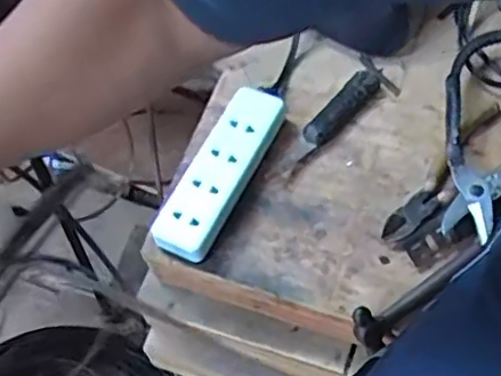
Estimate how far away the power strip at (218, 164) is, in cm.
58.6
